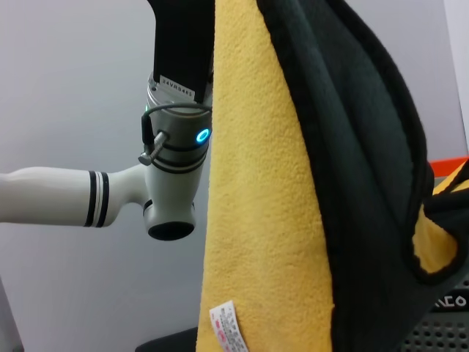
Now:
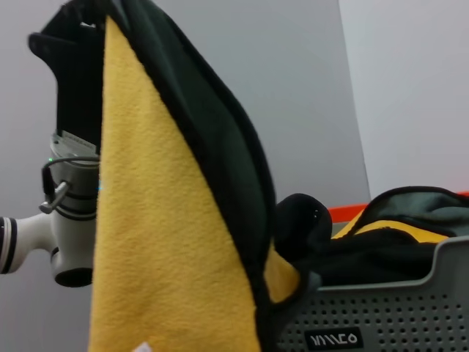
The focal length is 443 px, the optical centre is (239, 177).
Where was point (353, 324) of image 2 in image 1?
[462, 286]
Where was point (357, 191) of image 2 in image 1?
[452, 143]
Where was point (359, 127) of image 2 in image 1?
[456, 72]
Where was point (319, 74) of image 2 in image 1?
[411, 14]
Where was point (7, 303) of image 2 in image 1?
[99, 257]
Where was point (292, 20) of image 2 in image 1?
out of view
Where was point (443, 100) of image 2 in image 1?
out of view
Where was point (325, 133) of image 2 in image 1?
[416, 80]
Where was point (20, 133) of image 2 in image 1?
[102, 92]
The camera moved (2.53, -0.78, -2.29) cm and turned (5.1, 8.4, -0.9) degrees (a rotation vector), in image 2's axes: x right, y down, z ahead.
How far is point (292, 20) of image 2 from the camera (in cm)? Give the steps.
In image 1: out of view, so can't triangulate
Depth ≈ 75.5 cm
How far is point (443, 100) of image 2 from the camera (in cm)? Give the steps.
In image 1: out of view, so can't triangulate
Depth ≈ 60.9 cm
